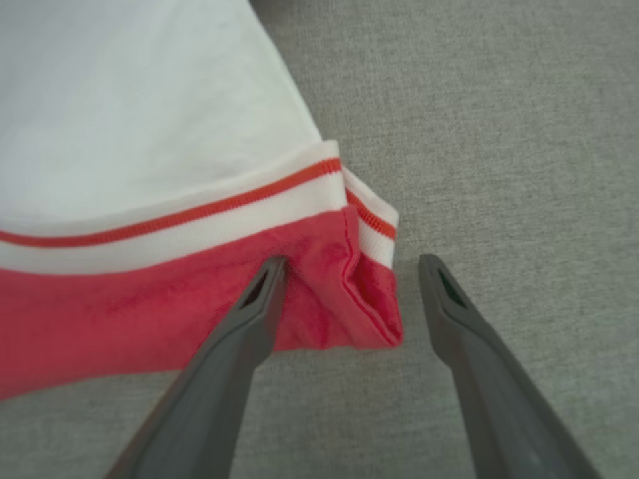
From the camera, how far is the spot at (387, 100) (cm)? 12.2 centimetres.
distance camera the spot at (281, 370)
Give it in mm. 100 millimetres.
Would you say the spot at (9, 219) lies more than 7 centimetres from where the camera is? Yes.
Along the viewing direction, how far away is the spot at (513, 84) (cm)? 12.3 centimetres.
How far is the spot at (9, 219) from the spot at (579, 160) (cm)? 20.3 centimetres.
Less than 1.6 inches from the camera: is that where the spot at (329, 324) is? No.
